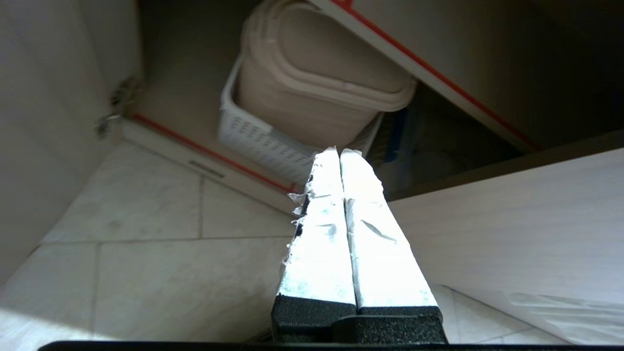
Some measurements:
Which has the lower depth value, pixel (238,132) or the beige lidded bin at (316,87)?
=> the beige lidded bin at (316,87)
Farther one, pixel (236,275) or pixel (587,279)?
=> pixel (236,275)
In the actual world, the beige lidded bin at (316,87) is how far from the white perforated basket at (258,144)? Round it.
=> 0.19 m
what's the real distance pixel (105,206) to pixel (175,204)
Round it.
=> 0.13 m
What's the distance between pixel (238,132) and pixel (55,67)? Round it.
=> 0.27 m
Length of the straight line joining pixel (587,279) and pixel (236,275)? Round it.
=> 0.61 m
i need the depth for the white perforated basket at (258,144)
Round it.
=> 0.56 m
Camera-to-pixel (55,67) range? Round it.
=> 0.32 m
